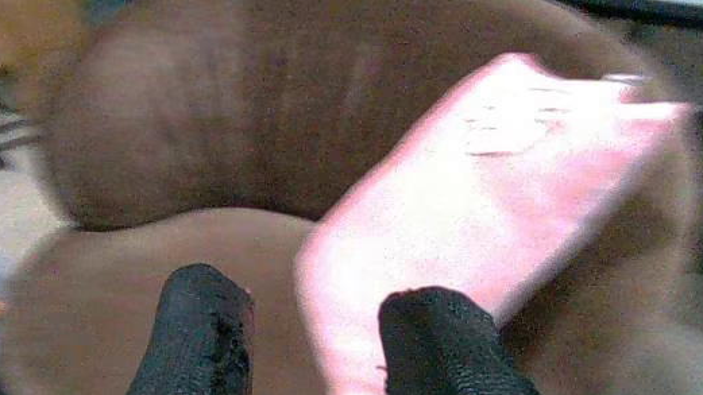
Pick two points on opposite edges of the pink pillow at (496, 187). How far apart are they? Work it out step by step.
True size: about 37.8 cm
Edge pixels: (320, 364), (603, 81)
Size in pixels = sqrt((603 - 320)^2 + (364 - 81)^2) = 400 px
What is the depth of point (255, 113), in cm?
85.0
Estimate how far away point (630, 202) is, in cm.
49.5
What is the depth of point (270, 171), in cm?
87.7
